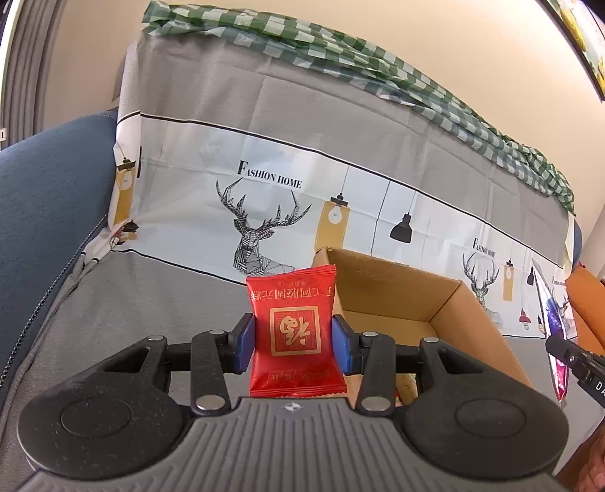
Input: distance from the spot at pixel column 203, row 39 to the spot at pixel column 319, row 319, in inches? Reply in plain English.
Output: The distance from the spot at pixel column 203, row 39 to the spot at pixel column 319, row 319 is 22.0 inches.
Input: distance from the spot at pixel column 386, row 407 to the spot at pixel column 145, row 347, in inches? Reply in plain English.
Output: The distance from the spot at pixel column 386, row 407 to the spot at pixel column 145, row 347 is 3.0 inches.
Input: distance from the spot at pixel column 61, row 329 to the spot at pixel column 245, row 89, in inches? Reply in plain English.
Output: The distance from the spot at pixel column 61, row 329 to the spot at pixel column 245, row 89 is 19.9 inches.
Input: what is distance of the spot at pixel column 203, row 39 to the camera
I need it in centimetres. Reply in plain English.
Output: Seen from the camera, the spot at pixel column 203, row 39 lies at a depth of 41.1 centimetres.
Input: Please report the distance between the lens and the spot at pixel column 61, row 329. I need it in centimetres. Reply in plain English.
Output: Seen from the camera, the spot at pixel column 61, row 329 lies at a depth of 24.6 centimetres.
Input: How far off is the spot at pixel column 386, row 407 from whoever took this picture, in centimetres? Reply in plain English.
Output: Seen from the camera, the spot at pixel column 386, row 407 lies at a depth of 5.8 centimetres.
